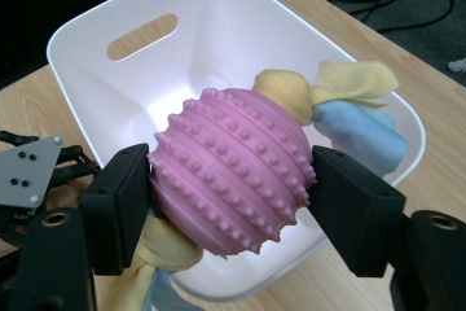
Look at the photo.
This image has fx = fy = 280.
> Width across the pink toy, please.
about 5 cm
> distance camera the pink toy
about 8 cm
